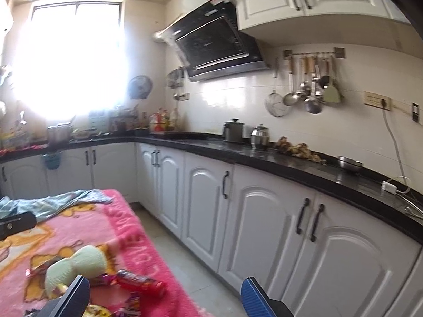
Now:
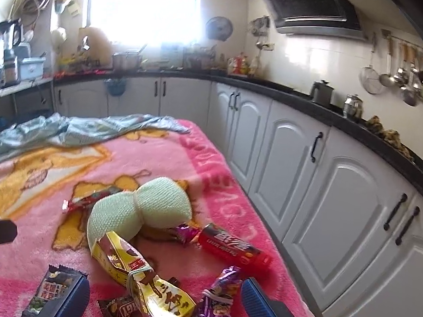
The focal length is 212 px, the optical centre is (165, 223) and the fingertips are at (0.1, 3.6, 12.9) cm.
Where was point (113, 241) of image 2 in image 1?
[61, 289]
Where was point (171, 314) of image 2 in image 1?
out of view
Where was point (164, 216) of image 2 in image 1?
[89, 270]
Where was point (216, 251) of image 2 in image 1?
[127, 286]
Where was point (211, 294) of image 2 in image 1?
[125, 310]
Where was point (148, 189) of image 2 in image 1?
[78, 254]
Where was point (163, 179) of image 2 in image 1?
[88, 247]
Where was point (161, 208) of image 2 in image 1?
[87, 266]
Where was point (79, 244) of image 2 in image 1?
[42, 296]
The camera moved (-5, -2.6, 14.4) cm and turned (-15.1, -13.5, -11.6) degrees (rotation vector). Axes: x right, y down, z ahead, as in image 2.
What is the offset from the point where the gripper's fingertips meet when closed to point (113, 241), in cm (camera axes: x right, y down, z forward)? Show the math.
In image 1: (61, 289)
Lens distortion: too large to triangulate
Depth by eye ≈ 20.9 cm
Right of the camera ≈ -5.3 cm
Down from the camera ≈ 1.9 cm
Offset = (right, down, depth) - fingertips = (-5.3, 1.9, 20.9) - (0.1, 3.6, 12.9) = (-5.4, -1.7, 8.0) cm
Between the fingers? no
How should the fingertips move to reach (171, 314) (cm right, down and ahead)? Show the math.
In image 1: out of view, so can't triangulate
Depth by eye ≈ 15.7 cm
Right of the camera ≈ 0.5 cm
Down from the camera ≈ 7.2 cm
Offset = (right, down, depth) - fingertips = (0.5, 7.2, 15.7) - (0.1, 3.6, 12.9) = (0.4, 3.6, 2.8) cm
Between the fingers? no
